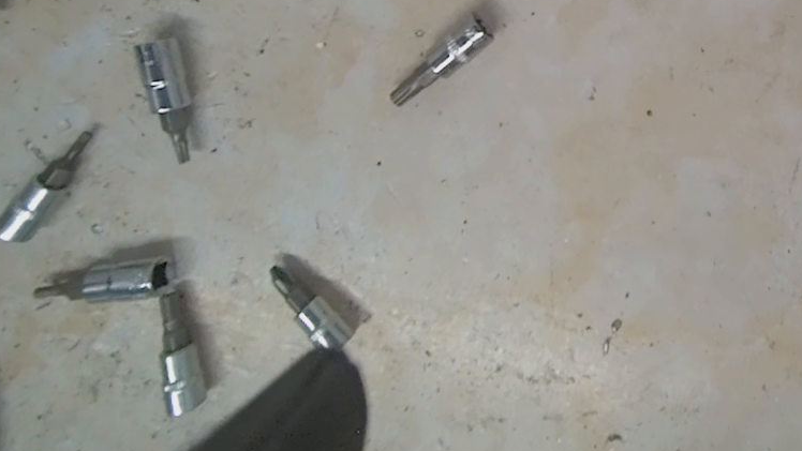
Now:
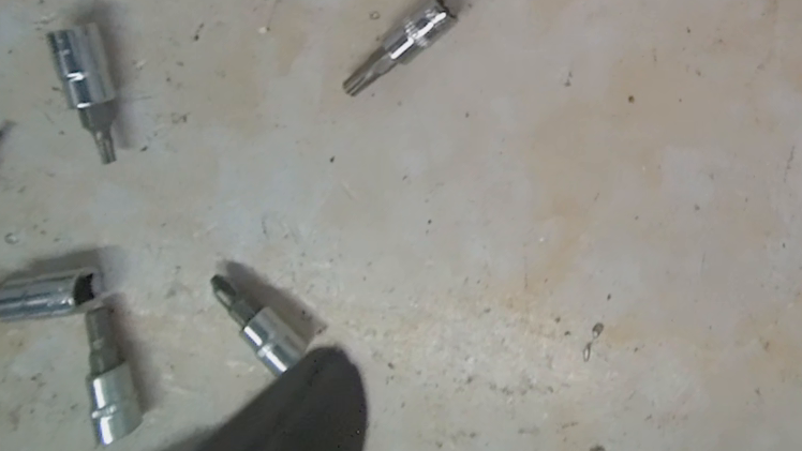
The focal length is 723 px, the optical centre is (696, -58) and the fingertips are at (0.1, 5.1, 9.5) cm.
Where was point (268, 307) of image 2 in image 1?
[320, 296]
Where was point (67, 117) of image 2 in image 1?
[148, 120]
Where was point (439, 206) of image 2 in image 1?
[473, 207]
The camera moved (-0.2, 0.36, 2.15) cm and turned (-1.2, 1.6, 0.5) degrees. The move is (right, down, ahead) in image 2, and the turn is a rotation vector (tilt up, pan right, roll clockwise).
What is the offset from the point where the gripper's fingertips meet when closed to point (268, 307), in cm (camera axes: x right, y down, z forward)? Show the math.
In image 1: (320, 296)
Lens distortion: small
Without the rotation = (320, 296) rotated by (1.2, -1.6, -0.5) degrees = (301, 286)
Shift in x = 301 - 268 = 33 px
Pixels from centre = 301 - 696 = -395 px
Depth = (focal length · move right - pixels from centre · move ahead) / shift = (723 · (-0.2) - (-395) · 2.15) / 33 = (-144.6 - (-849.25)) / 33 = 704.65 / 33 = 21.4 cm
Right of the camera ≈ -12.8 cm
Down from the camera ≈ 10.0 cm
From the fingertips = (right, down, depth) - fingertips = (-12.8, 10.0, 21.4) - (0.1, 5.1, 9.5) = (-12.9, 4.9, 11.9) cm
Would closing now pinch that exact spot? no
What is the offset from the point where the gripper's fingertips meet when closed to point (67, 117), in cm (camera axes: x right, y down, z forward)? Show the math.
In image 1: (148, 120)
Lens distortion: small
Without the rotation = (148, 120) rotated by (1.2, -1.6, -0.5) degrees = (120, 113)
Shift in x = 120 - 67 = 53 px
Pixels from centre = 120 - 696 = -576 px
Depth = (focal length · move right - pixels from centre · move ahead) / shift = (723 · (-0.2) - (-576) · 2.15) / 53 = (-144.6 - (-1238.4)) / 53 = 1093.8 / 53 = 20.6 cm
Right of the camera ≈ -18.0 cm
Down from the camera ≈ 4.7 cm
From the fingertips = (right, down, depth) - fingertips = (-18.0, 4.7, 20.6) - (0.1, 5.1, 9.5) = (-18.1, -0.4, 11.1) cm
Would closing now pinch that exact spot? no
